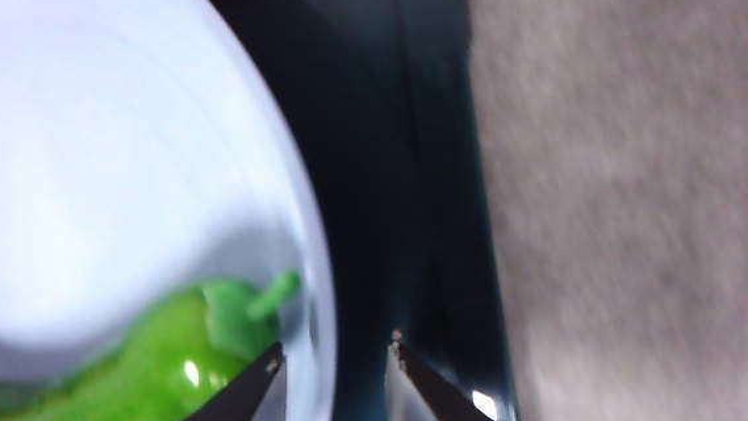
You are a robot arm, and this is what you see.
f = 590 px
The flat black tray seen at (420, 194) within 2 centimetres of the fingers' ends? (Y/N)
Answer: N
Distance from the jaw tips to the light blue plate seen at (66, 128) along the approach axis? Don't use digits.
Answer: five centimetres
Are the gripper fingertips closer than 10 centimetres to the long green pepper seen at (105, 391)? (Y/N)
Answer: Y
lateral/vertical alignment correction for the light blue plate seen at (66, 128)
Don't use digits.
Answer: left: eight centimetres, then up: four centimetres
